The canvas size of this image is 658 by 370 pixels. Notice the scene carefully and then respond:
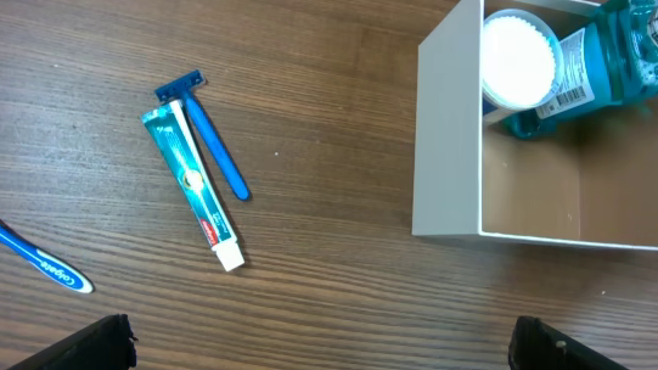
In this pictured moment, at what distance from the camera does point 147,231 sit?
0.309 metres

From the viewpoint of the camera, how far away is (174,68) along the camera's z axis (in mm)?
332

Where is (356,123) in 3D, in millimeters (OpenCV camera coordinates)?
(25, -56, 361)

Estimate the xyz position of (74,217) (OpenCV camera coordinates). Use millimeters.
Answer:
(-197, 25, 299)

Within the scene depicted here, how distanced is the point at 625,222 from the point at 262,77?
1.141ft

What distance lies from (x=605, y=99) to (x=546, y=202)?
5.05 inches

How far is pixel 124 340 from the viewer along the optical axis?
0.091 meters

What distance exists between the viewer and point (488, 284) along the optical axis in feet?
1.206

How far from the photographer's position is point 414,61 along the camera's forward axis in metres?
0.383

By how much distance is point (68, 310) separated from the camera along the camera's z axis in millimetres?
289

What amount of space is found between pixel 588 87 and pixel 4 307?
18.21 inches

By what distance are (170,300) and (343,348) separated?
0.147m

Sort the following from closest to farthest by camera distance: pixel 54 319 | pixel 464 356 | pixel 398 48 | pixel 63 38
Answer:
pixel 54 319 → pixel 63 38 → pixel 464 356 → pixel 398 48

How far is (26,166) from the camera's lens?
0.296 metres

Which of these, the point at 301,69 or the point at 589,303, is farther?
the point at 589,303

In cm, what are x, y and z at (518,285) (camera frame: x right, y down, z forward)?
(18.0, 9.6, 37.4)

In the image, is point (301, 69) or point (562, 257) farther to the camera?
point (562, 257)

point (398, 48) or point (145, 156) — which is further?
point (398, 48)

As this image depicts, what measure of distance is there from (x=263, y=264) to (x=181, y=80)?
16.6cm

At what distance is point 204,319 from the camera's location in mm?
310

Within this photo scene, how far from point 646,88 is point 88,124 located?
1.345ft

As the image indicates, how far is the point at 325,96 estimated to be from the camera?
35.8 centimetres

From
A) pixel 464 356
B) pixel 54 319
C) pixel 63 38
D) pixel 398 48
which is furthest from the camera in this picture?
pixel 398 48
